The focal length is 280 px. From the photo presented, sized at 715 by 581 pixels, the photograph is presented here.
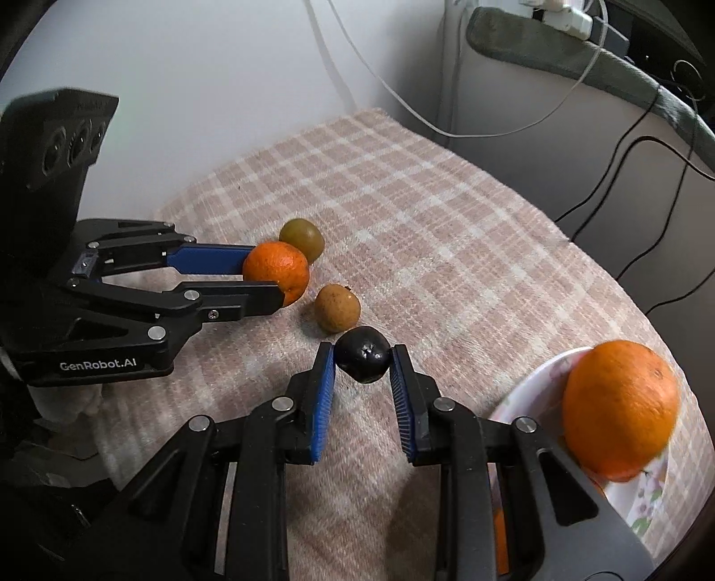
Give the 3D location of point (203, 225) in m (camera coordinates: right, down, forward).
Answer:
(-0.146, -0.054, 0.226)

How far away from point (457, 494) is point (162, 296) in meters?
0.120

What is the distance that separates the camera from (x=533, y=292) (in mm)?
177

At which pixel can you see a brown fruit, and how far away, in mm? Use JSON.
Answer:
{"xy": [338, 308], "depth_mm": 155}

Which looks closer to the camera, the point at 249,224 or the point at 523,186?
the point at 249,224

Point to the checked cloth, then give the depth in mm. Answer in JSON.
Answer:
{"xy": [447, 233], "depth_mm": 210}

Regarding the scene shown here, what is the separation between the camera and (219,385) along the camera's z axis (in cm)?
14.7

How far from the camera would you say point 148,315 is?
0.086 m

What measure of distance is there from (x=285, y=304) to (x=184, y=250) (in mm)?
67

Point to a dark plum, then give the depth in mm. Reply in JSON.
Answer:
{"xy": [363, 354], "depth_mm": 110}

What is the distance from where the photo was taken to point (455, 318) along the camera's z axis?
0.556ft

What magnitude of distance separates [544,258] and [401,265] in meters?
0.126

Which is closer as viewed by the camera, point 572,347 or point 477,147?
point 572,347

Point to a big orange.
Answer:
[621,409]

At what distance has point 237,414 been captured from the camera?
13.7 centimetres

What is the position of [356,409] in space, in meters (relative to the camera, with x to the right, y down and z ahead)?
(-0.002, 0.070, 0.141)

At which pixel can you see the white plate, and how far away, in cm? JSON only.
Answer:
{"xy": [536, 375], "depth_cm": 11.2}

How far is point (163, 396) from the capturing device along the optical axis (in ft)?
0.456

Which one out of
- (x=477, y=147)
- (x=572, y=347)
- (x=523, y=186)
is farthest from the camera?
(x=477, y=147)

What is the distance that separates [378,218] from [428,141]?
6.09 inches

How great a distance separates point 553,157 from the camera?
0.929 feet

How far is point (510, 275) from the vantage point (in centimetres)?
18.6
